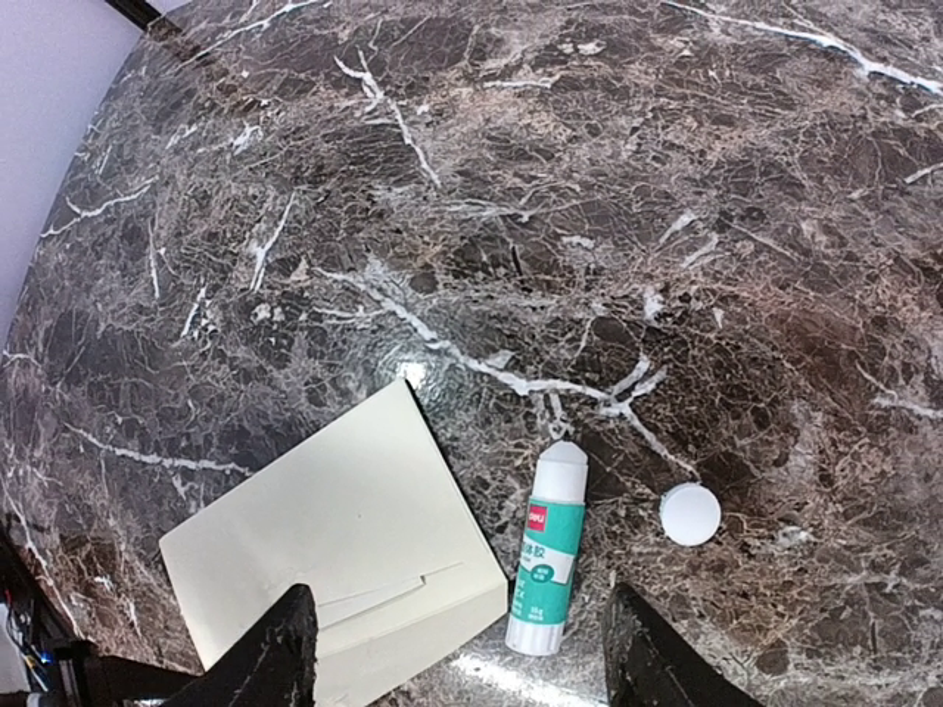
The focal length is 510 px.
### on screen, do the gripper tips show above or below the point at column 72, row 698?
Above

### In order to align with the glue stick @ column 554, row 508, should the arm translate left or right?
Right

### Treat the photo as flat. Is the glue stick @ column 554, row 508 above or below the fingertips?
Above

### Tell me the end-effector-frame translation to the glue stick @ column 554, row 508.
3.7 centimeters right; 4.9 centimeters down; 8.3 centimeters forward

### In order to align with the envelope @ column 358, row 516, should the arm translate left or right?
Left

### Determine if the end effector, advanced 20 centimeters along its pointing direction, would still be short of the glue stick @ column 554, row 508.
No

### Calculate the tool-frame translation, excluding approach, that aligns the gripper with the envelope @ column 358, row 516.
5.0 centimeters left; 8.8 centimeters down

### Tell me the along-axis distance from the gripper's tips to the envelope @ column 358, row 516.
11.9 centimeters

